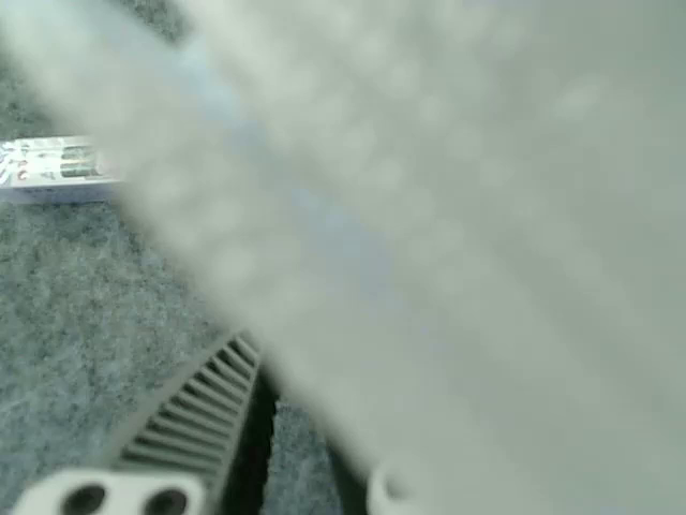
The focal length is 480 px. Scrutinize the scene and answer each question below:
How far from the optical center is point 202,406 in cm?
9.8

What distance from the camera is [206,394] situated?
0.101m

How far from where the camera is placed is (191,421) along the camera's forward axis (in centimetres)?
9.6

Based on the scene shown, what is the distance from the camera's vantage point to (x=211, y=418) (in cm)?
9.7
